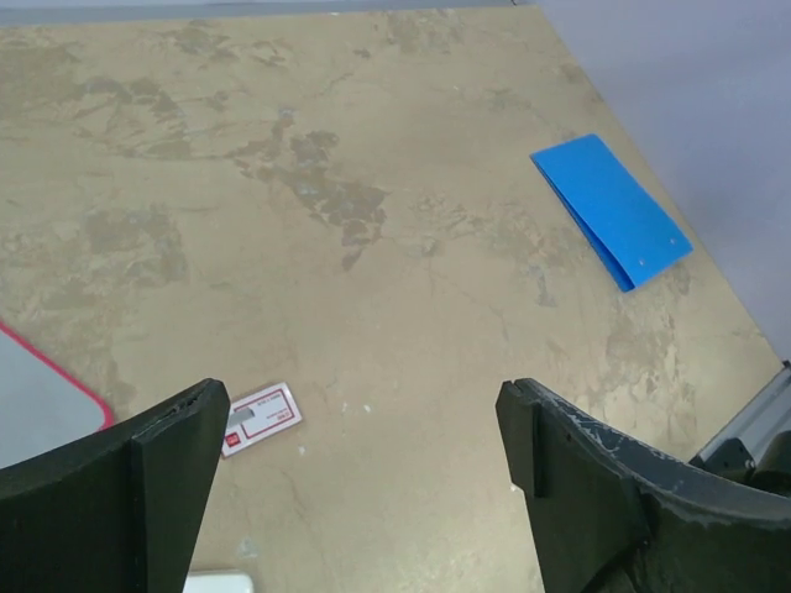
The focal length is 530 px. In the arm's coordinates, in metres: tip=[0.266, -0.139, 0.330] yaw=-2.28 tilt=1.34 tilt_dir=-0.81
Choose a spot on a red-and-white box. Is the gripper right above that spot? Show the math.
Red-and-white box: pixel (272, 404)
Spot straight below the gripper: (227, 515)
Error right in the image ≈ 0.024 m
Error up in the image ≈ 0.088 m
Image right, in the arm's axes = (cos(yaw), sin(yaw)) = (cos(-2.28), sin(-2.28)) = (-0.651, -0.759)
Image up, in the arm's axes = (-sin(yaw), cos(yaw)) = (0.759, -0.651)
Move = error right × image right + error up × image up = 0.024 × (-0.651, -0.759) + 0.088 × (0.759, -0.651) = (0.051, -0.076) m
New position = tip + move = (0.266, -0.139) + (0.051, -0.076) = (0.317, -0.215) m
Length of the move = √(0.051² + (-0.076)²) = 0.092 m
Lined up (within 0.02 m)? 0.092 ≥ 0.02, so no
